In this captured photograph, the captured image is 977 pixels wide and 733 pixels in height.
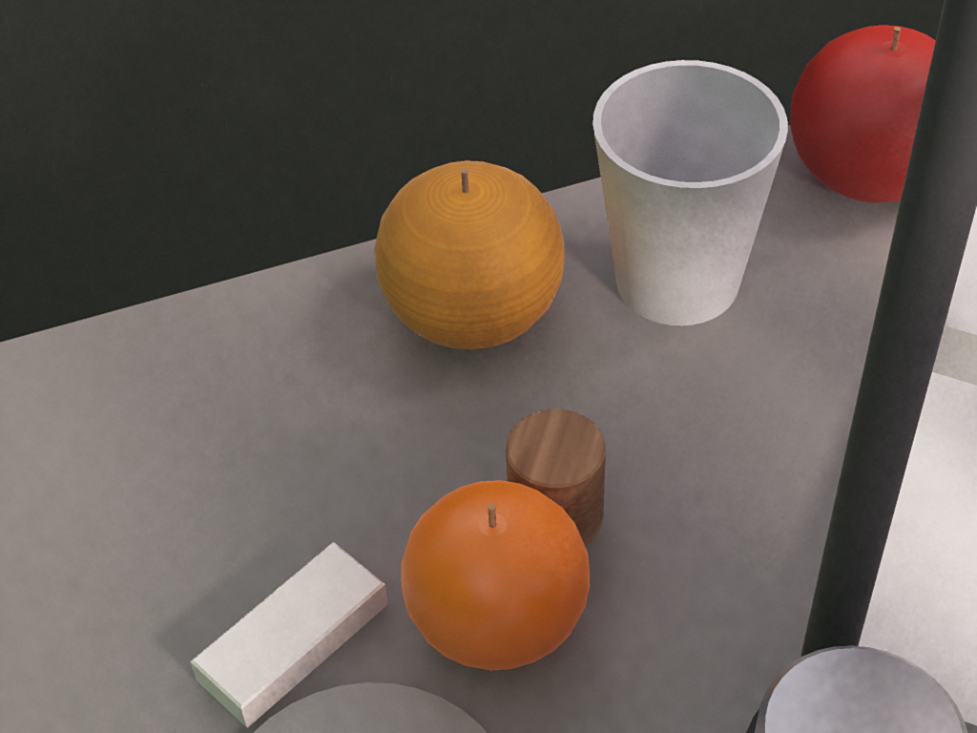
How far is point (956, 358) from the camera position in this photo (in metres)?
0.403

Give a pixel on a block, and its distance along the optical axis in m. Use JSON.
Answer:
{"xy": [289, 634], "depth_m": 0.550}

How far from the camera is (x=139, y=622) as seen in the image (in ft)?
1.878

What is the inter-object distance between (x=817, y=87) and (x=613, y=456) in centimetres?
18.2

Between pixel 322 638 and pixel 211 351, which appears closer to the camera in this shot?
pixel 322 638

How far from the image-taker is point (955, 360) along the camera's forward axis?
1.323 feet

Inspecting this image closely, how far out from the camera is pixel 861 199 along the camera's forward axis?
68.1 cm

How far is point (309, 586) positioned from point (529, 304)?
0.456 ft

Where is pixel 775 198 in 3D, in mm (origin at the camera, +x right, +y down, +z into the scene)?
(126, -74, 703)

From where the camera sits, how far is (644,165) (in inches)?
25.85

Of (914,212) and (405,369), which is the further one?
(405,369)

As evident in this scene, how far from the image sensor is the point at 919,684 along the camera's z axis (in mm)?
434

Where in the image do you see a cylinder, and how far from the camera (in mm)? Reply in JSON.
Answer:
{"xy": [561, 464], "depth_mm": 559}

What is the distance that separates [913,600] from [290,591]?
0.215 metres

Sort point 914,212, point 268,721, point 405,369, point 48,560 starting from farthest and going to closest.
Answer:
1. point 405,369
2. point 48,560
3. point 268,721
4. point 914,212

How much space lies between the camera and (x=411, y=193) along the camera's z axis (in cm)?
61.9

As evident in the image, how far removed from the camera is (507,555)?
51.7 centimetres

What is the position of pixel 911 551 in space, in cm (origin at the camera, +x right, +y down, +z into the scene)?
(14.8, 6.5, 56.0)

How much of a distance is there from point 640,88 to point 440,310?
4.72 inches
